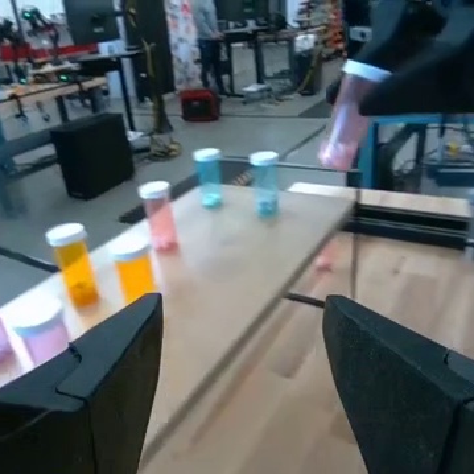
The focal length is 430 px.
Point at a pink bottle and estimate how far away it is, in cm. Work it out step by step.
Pixel: (155, 189)
Endpoints: (153, 181), (162, 249)
Apparent size = √((162 - 153)² + (249 - 181)²) = 69 px
True size ≈ 6.4 cm
Depth = focal length × true size / apparent size = 430 × 6.4 / 69 = 39.9 cm
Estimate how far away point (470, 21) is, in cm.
22.0
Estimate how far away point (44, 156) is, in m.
3.782
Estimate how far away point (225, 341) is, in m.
0.280
